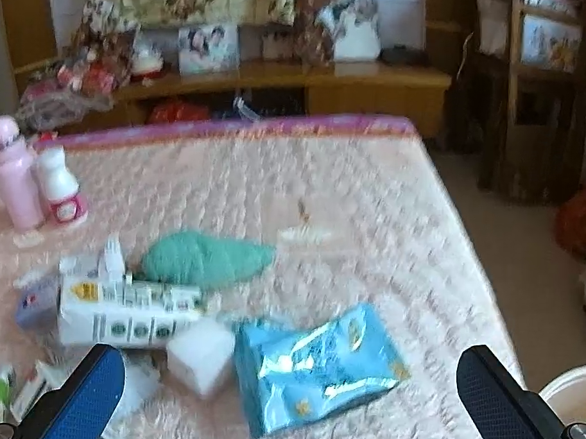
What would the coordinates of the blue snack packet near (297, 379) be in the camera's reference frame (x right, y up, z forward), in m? (0.009, -0.092, 0.245)
